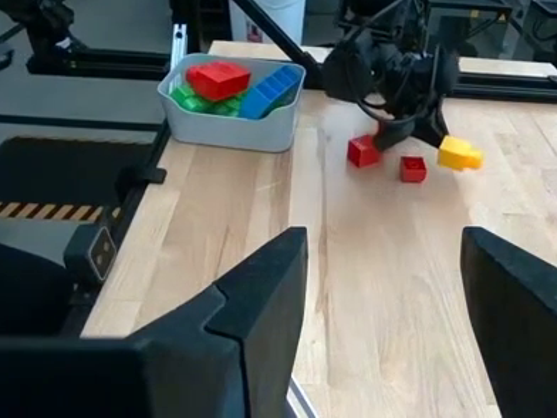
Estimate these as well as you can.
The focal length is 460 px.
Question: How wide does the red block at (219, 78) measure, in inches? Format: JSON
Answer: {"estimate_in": 3.5}

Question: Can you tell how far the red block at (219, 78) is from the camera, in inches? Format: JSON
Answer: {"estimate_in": 25.8}

